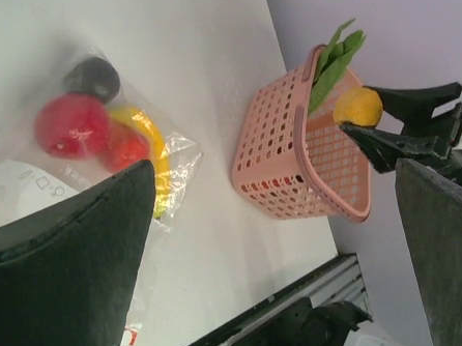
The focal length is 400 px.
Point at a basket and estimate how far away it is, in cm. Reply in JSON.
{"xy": [296, 168], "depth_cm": 57.3}
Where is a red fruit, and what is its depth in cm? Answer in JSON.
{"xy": [71, 126], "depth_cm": 42.9}
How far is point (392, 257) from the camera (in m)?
0.86
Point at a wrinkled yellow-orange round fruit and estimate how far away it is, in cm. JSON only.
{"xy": [358, 108], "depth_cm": 48.6}
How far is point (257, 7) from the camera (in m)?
0.91
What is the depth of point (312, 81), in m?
0.67
